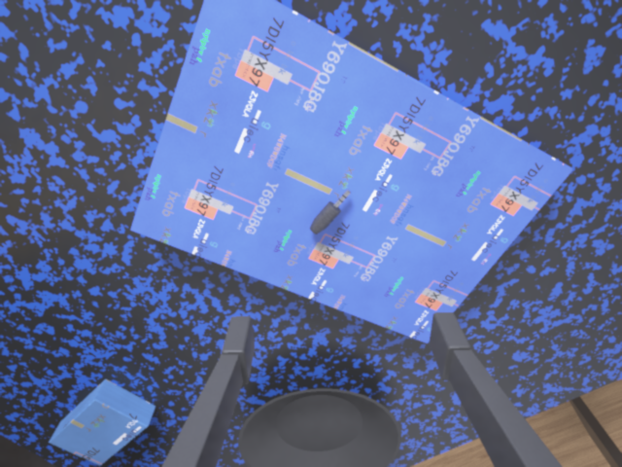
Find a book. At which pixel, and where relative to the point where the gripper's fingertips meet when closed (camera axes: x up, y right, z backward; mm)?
[319,138], offset (96, -8, -77)

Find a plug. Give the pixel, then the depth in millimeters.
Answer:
(328, 214), 250 millimeters

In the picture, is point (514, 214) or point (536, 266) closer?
point (514, 214)

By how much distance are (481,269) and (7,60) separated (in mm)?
330

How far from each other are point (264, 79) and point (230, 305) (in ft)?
0.59

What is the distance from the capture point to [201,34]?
20.9cm

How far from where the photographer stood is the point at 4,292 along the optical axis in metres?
0.31

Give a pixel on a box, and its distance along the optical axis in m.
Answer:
(103, 423), 0.353 m

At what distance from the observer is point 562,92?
0.816 ft

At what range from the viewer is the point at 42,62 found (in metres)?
0.23

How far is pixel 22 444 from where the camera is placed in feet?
1.31

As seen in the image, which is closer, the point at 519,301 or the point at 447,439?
the point at 519,301

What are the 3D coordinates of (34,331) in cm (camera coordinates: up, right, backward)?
(-8.1, -22.9, -32.9)

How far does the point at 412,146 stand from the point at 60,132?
0.725ft

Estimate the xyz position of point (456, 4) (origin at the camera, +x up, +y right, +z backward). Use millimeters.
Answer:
(129, 82, -224)

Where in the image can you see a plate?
[320, 431]

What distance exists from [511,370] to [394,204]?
22.2 centimetres

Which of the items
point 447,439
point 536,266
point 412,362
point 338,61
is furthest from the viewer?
point 447,439

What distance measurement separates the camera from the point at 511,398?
385mm

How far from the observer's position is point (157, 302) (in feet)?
1.04

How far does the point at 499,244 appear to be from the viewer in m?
0.28
